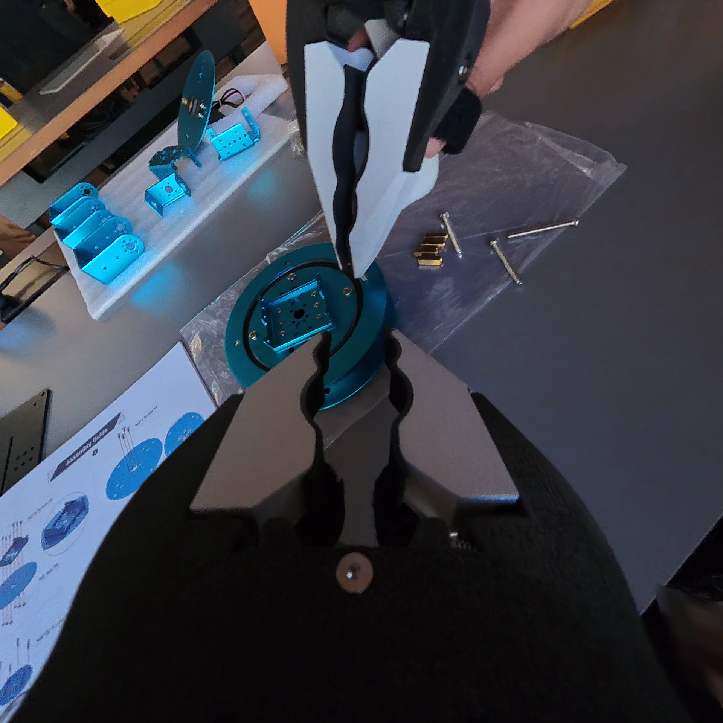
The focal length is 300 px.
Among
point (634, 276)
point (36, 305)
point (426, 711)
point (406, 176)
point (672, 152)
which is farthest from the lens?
point (36, 305)

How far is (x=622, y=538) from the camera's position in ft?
0.399

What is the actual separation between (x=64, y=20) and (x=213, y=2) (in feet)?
4.153

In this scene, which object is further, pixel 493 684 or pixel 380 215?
pixel 380 215

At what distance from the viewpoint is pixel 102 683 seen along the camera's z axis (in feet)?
0.128

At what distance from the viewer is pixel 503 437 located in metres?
0.080

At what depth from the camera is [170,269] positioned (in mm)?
318

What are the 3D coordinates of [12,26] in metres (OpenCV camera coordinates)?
(-1.503, -1.445, 1.308)

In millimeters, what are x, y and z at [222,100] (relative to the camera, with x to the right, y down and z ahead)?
(-192, -360, 418)

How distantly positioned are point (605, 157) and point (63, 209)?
653 millimetres

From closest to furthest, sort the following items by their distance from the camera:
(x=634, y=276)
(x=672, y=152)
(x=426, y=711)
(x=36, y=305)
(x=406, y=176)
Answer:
1. (x=426, y=711)
2. (x=406, y=176)
3. (x=634, y=276)
4. (x=672, y=152)
5. (x=36, y=305)

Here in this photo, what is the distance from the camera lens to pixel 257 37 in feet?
7.405

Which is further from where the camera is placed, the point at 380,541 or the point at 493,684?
the point at 380,541

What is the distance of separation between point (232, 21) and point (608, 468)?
1.445 m

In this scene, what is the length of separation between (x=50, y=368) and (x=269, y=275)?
0.900ft

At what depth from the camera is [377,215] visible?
0.153 meters

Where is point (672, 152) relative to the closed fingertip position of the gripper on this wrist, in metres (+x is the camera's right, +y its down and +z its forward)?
(0.188, -0.112, 0.031)

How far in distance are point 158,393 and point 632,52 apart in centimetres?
44.9

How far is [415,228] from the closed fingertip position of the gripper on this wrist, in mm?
120

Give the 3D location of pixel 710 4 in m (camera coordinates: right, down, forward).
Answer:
(0.256, -0.261, 0.222)

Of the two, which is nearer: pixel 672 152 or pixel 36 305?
pixel 672 152

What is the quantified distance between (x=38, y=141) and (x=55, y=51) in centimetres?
117.0

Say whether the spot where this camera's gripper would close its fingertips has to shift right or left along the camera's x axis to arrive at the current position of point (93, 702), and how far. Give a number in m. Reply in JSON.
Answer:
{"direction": "left", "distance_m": 0.033}

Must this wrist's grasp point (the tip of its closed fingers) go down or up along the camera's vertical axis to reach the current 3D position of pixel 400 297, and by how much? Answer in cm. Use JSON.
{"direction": "up", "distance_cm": 2.9}

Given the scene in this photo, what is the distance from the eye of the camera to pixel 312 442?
78mm

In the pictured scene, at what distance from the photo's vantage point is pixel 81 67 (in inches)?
38.89

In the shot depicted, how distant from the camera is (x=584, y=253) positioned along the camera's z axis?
0.576 ft
